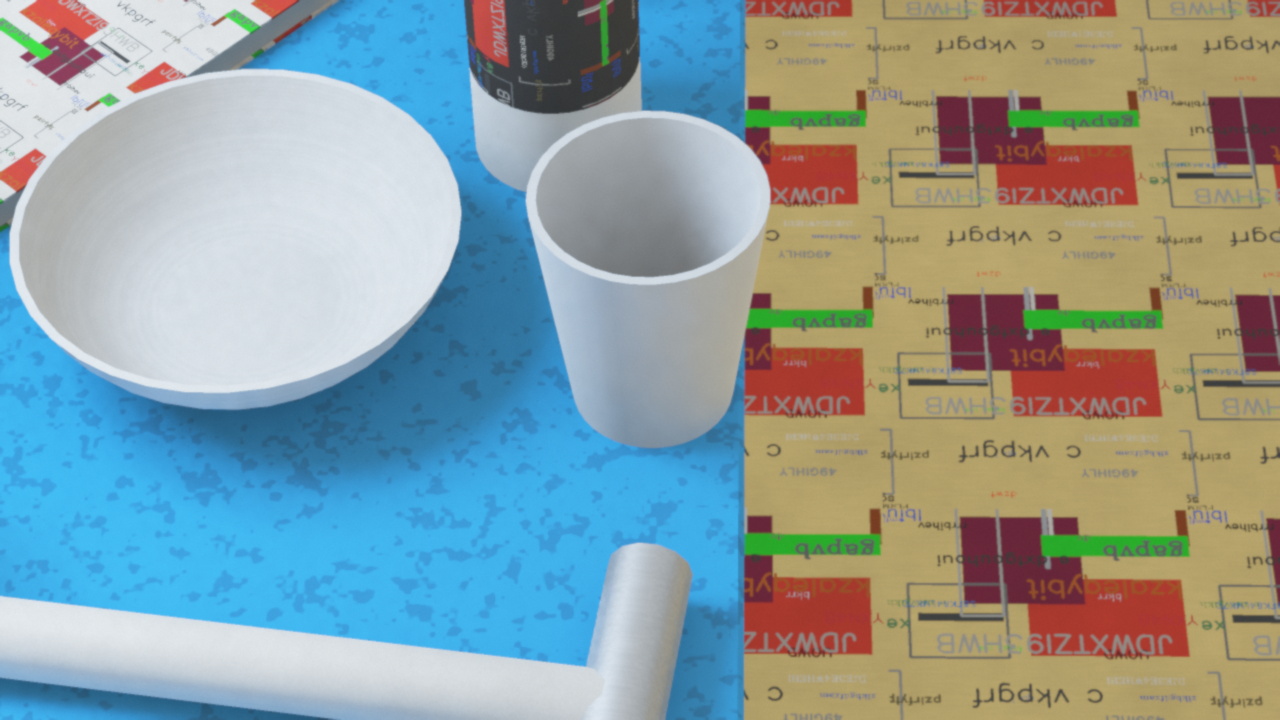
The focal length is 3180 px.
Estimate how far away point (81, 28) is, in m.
1.17
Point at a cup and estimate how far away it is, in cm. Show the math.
Position in the image: (650, 224)
Opposite edges: (626, 113), (706, 431)
Apparent size = √((706 − 626)² + (431 − 113)²) = 328 px
True size ≈ 10.8 cm
Depth = focal length × true size / apparent size = 3180 × 10.8 / 328 = 104.7 cm
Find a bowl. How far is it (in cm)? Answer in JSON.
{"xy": [236, 237], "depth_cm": 110.6}
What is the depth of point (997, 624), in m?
1.76
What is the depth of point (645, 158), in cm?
102.7
